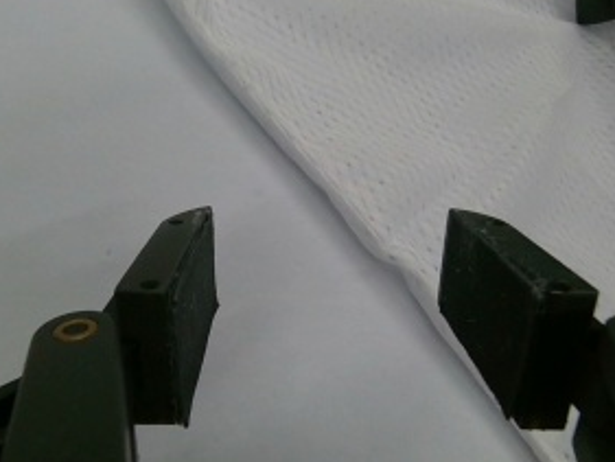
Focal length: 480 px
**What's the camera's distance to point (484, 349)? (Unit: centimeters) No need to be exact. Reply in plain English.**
Point (484, 349) lies at roughly 9 centimeters from the camera.

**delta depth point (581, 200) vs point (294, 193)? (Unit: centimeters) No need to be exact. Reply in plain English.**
The depth of point (581, 200) exceeds that of point (294, 193) by 7 centimeters.

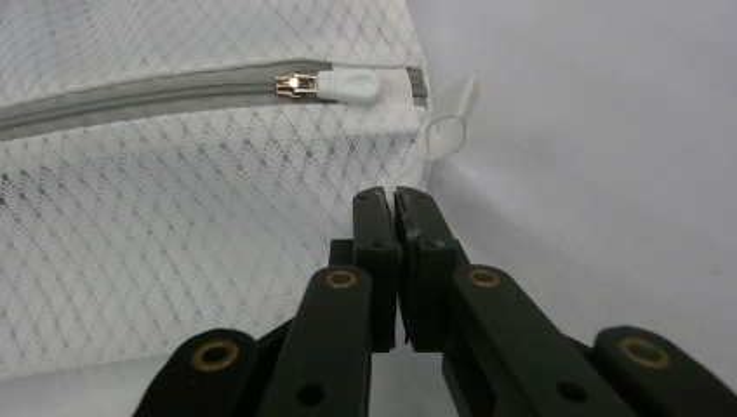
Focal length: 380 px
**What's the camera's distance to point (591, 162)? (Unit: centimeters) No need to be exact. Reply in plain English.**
Point (591, 162) lies at roughly 14 centimeters from the camera.

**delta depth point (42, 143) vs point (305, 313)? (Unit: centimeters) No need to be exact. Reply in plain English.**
The depth of point (42, 143) exceeds that of point (305, 313) by 8 centimeters.

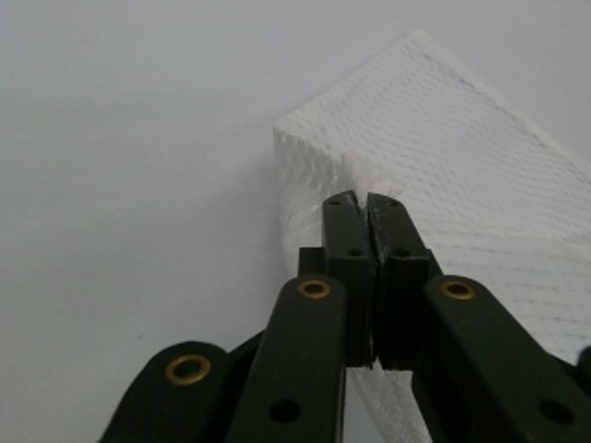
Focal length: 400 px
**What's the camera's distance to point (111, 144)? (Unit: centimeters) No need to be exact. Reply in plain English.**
Point (111, 144) lies at roughly 16 centimeters from the camera.

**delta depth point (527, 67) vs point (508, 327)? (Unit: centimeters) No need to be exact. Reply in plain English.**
The depth of point (527, 67) exceeds that of point (508, 327) by 25 centimeters.

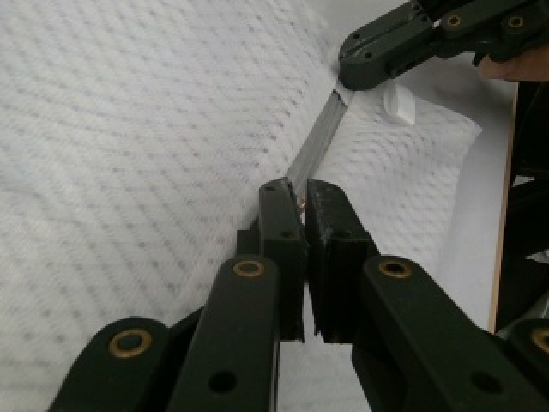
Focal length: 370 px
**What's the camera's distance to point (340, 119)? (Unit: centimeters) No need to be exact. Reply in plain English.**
Point (340, 119) lies at roughly 17 centimeters from the camera.

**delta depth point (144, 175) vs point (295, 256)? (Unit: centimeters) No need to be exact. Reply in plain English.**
The depth of point (144, 175) exceeds that of point (295, 256) by 4 centimeters.

